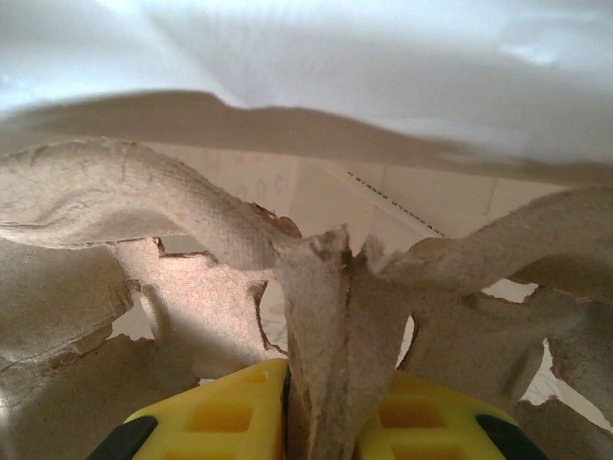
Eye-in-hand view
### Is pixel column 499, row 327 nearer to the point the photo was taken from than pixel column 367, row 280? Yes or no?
no

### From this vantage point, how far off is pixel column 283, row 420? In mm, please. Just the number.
67

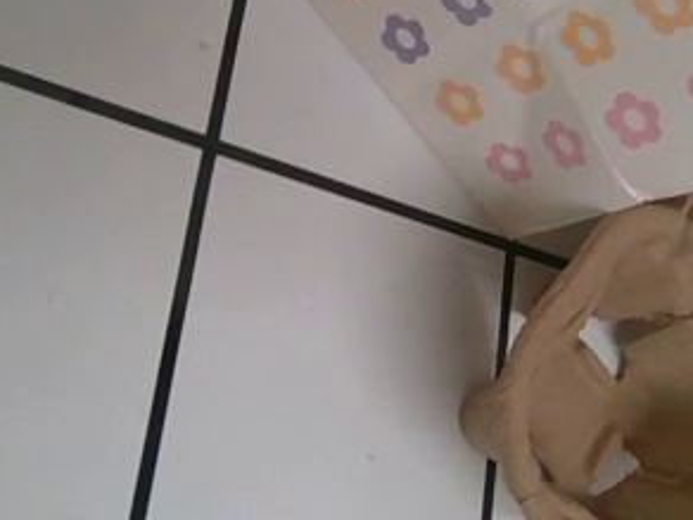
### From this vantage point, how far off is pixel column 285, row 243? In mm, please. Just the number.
243

